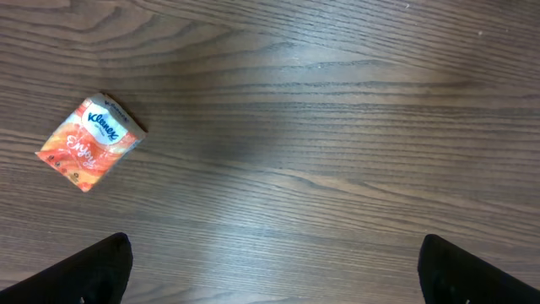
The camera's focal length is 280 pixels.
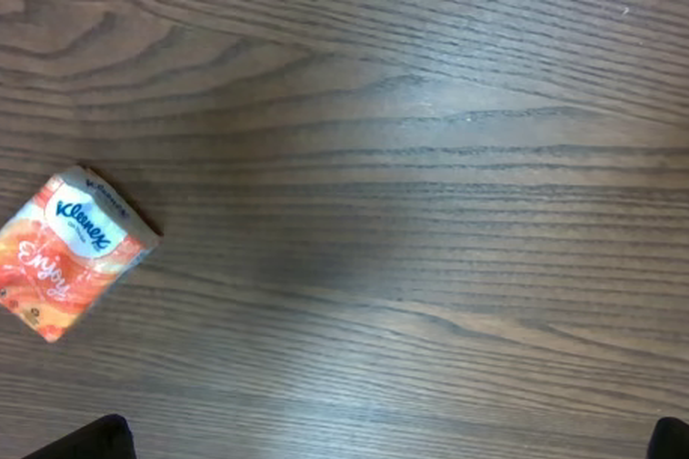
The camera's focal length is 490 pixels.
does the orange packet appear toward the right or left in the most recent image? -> left
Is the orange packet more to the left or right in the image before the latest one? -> left
